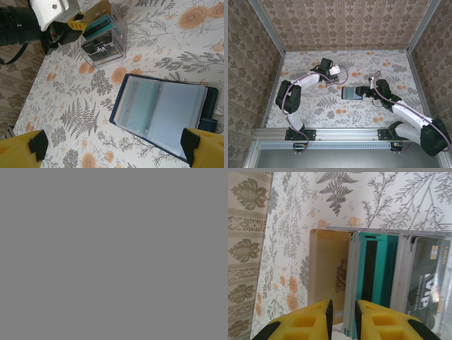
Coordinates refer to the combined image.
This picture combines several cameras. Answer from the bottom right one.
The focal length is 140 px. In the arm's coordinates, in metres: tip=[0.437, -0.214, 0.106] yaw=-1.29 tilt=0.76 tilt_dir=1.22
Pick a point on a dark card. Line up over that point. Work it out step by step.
Dark card: pixel (429, 276)
Going straight down, the gripper lands at: (357, 298)
Gap right in the picture ≈ 0.046 m
Gap up in the picture ≈ 0.017 m
Picture right, in the arm's axes = (cos(yaw), sin(yaw)) = (cos(-1.29), sin(-1.29)) = (0.277, -0.961)
Picture up, in the arm's axes = (-sin(yaw), cos(yaw)) = (0.961, 0.277)
Move = gap right × picture right + gap up × picture up = 0.046 × (0.277, -0.961) + 0.017 × (0.961, 0.277) = (0.029, -0.039) m
New position = tip + move = (0.437, -0.214) + (0.029, -0.039) = (0.466, -0.253) m
Length of the move = √(0.029² + (-0.039)²) = 0.049 m
Lined up already (within 0.02 m)? 0.049 ≥ 0.02, so no
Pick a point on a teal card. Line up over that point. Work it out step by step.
Teal card: pixel (382, 269)
Going straight down, the gripper lands at: (357, 298)
Gap right in the picture ≈ 0.014 m
Gap up in the picture ≈ 0.022 m
Picture right, in the arm's axes = (cos(yaw), sin(yaw)) = (cos(-1.29), sin(-1.29)) = (0.277, -0.961)
Picture up, in the arm's axes = (-sin(yaw), cos(yaw)) = (0.961, 0.277)
Move = gap right × picture right + gap up × picture up = 0.014 × (0.277, -0.961) + 0.022 × (0.961, 0.277) = (0.025, -0.007) m
New position = tip + move = (0.437, -0.214) + (0.025, -0.007) = (0.462, -0.221) m
Length of the move = √(0.025² + (-0.007)²) = 0.026 m
Lined up already (within 0.02 m)? 0.026 ≥ 0.02, so no
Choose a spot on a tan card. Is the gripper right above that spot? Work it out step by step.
Tan card: pixel (328, 262)
Going straight down, the gripper lands at: (357, 298)
Gap right in the picture ≈ -0.025 m
Gap up in the picture ≈ 0.028 m
Picture right, in the arm's axes = (cos(yaw), sin(yaw)) = (cos(-1.29), sin(-1.29)) = (0.277, -0.961)
Picture up, in the arm's axes = (-sin(yaw), cos(yaw)) = (0.961, 0.277)
Move = gap right × picture right + gap up × picture up = -0.025 × (0.277, -0.961) + 0.028 × (0.961, 0.277) = (0.020, 0.032) m
New position = tip + move = (0.437, -0.214) + (0.020, 0.032) = (0.457, -0.182) m
Length of the move = √(0.020² + 0.032²) = 0.038 m
Lined up (within 0.02 m)? 0.038 ≥ 0.02, so no
